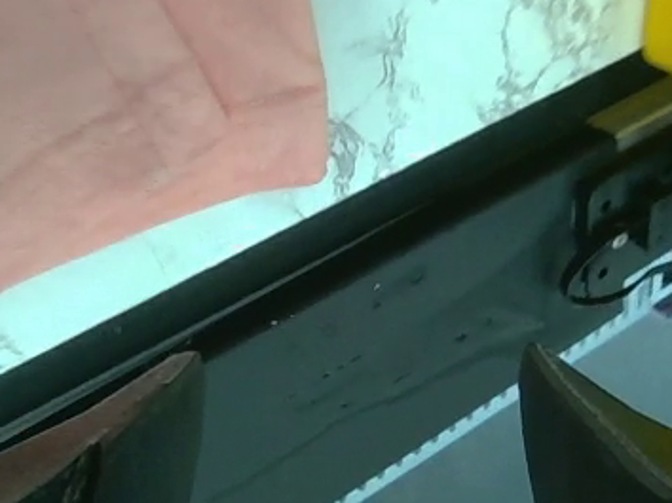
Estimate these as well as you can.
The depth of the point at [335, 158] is 26 centimetres.
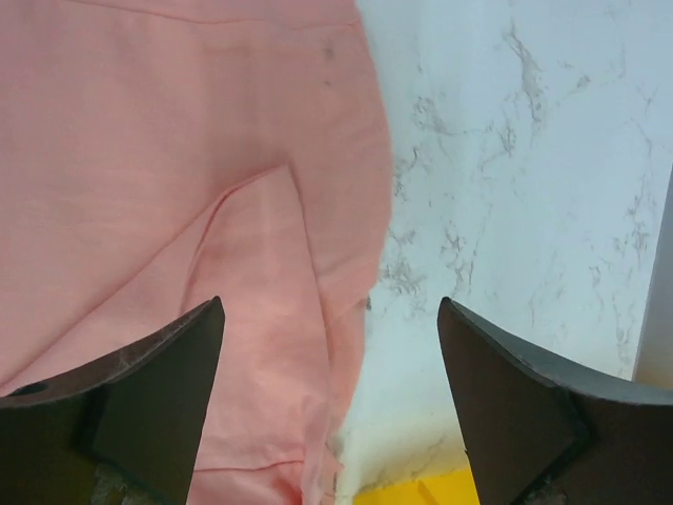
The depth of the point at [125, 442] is 8 centimetres.
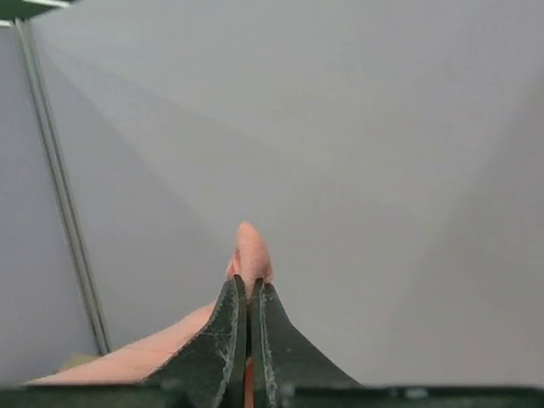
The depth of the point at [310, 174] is 91 centimetres.
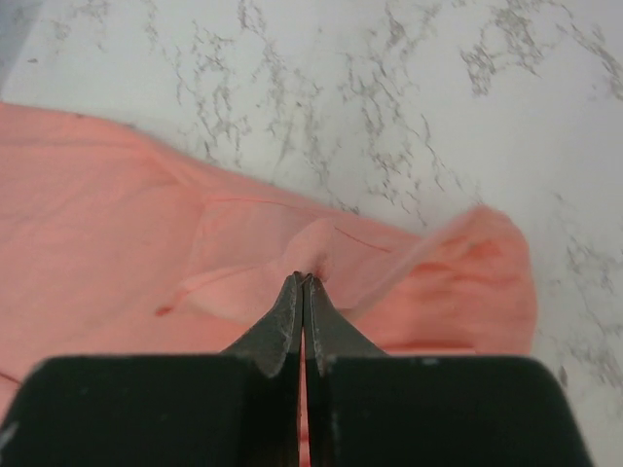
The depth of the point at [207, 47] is 37 centimetres.
